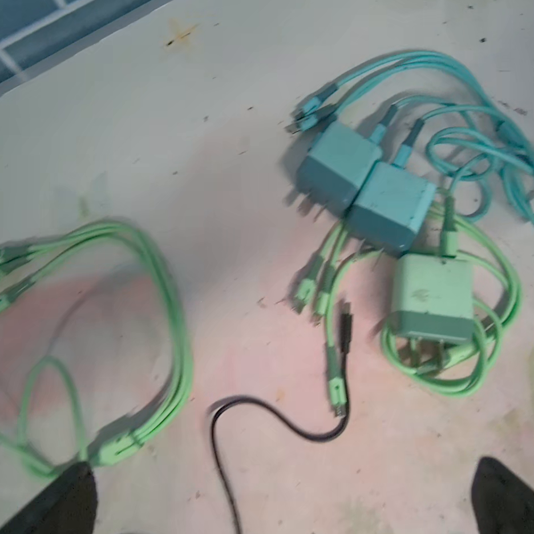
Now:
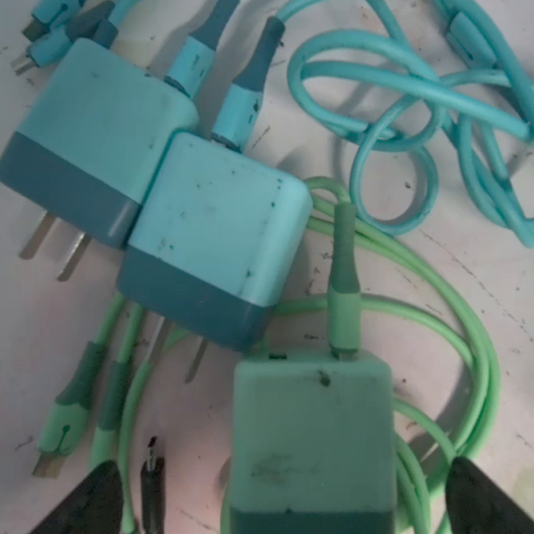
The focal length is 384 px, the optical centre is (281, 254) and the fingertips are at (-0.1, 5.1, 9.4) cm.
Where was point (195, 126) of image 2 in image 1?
[384, 159]
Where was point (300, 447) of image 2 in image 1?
[432, 287]
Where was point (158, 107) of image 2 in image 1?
[368, 151]
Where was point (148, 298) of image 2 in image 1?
[364, 226]
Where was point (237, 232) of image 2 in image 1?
[406, 201]
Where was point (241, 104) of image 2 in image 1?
[405, 152]
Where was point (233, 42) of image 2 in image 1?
[392, 127]
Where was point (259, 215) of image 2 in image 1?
[416, 195]
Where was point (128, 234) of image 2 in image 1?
[353, 201]
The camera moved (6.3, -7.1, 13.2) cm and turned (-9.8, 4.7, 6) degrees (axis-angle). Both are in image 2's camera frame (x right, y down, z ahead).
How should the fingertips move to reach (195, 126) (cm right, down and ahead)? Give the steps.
Match in image 1: (384, 159)
Lens distortion: small
Without the rotation = (384, 159) rotated by (9.8, -4.7, -6) degrees = (342, 79)
Shift in x = 342 − 195 = 147 px
Pixels from centre = 342 − 281 = 61 px
Depth = (focal length × move right − pixels from centre × move ahead) ÷ shift = (384 × 6.3 − 61 × 13.2) ÷ 147 = (2419.2 − 805.2) ÷ 147 = 1614 ÷ 147 = 11.0 cm
Right of the camera ≈ -2.5 cm
Down from the camera ≈ -3.4 cm
Offset = (right, down, depth) − fingertips = (-2.5, -3.4, 11.0) − (-0.1, 5.1, 9.4) = (-2.4, -8.5, 1.6) cm
Is that point where the fingertips would close? no
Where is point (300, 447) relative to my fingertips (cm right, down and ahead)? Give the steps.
Match in image 1: (432, 287)
Lens distortion: small
Without the rotation = (432, 287) rotated by (9.8, -4.7, -6) degrees = (396, 207)
Shift in y = 207 − 447 = -240 px
Pixels from centre = 207 − 254 = -47 px
Depth = (focal length × move down − pixels from centre × move ahead) ÷ shift = (384 × (-7.1) − (-47) × 13.2) ÷ (-240) = (-2726.4 − (-620.4)) ÷ (-240) = -2106 ÷ (-240) = 8.8 cm
Right of the camera ≈ 0.4 cm
Down from the camera ≈ 4.1 cm
Offset = (right, down, depth) − fingertips = (0.4, 4.1, 8.8) − (-0.1, 5.1, 9.4) = (0.5, -1.0, -0.6) cm
Is that point where the fingertips would close? maybe
